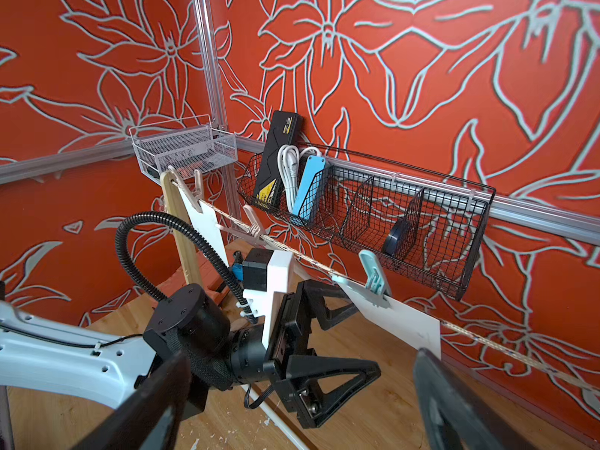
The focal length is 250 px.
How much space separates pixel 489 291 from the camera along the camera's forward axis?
0.53 m

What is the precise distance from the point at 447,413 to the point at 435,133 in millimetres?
505

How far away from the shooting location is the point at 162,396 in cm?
7.9

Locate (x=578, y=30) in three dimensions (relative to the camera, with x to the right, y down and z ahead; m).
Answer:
(0.366, -0.238, 0.321)

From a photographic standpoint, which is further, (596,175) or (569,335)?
(569,335)

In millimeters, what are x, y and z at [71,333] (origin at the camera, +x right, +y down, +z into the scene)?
(-255, 113, 285)

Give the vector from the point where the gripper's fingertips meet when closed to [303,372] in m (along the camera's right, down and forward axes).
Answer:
(0.002, 0.079, 0.139)

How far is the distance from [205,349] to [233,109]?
76.6 cm

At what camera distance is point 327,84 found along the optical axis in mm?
585

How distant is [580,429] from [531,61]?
65.8cm

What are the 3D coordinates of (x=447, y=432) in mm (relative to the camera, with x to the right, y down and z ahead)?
(46, 61, 80)

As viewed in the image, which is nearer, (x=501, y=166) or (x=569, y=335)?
(x=501, y=166)

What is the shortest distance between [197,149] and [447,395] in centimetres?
76.3

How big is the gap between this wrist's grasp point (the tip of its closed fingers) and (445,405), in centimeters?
4.7

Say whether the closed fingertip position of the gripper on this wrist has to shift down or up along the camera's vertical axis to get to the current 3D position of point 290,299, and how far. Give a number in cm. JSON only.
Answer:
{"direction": "down", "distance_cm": 3.1}

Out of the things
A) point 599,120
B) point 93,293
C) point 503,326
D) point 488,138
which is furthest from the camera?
point 93,293

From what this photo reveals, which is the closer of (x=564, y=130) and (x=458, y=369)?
(x=564, y=130)

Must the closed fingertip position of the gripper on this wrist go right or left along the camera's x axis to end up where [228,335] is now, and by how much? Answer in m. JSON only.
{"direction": "left", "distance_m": 0.082}

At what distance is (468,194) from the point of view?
0.46 metres

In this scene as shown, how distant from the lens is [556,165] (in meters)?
0.38

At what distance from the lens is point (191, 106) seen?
81.9 cm

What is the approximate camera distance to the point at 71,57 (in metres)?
0.58

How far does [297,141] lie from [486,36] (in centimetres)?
44.8

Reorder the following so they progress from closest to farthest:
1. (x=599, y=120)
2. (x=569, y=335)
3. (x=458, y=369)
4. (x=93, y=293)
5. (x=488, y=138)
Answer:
(x=599, y=120)
(x=488, y=138)
(x=569, y=335)
(x=458, y=369)
(x=93, y=293)

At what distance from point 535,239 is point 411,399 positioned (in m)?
0.39

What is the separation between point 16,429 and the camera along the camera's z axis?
0.53 m

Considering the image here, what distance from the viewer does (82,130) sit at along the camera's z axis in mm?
636
